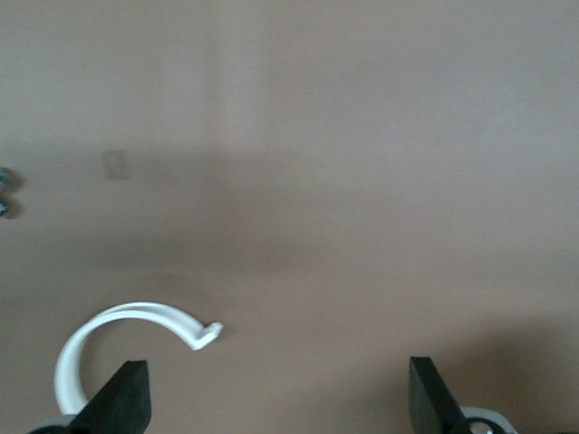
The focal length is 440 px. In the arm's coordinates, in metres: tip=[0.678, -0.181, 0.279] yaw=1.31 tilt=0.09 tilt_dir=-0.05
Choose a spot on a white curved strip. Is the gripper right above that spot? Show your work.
White curved strip: at (181, 323)
Where the gripper would land: (294, 215)
Offset right in the image ~ -0.115 m
Offset up in the image ~ -0.106 m
Image right, in the arm's axes = (cos(yaw), sin(yaw)) = (cos(1.31), sin(1.31)) = (0.258, 0.966)
Image up, in the arm's axes = (-sin(yaw), cos(yaw)) = (-0.966, 0.258)
Move = offset right * image right + offset up * image up = -0.115 * (0.258, 0.966) + (-0.106) * (-0.966, 0.258) = (0.073, -0.138) m
Goal = tip + move = (0.678, -0.181) + (0.073, -0.138) = (0.751, -0.319) m
Distance to move = sqrt(0.073**2 + (-0.138)**2) = 0.156 m
Lined up (within 0.02 m)? 0.156 >= 0.02, so no
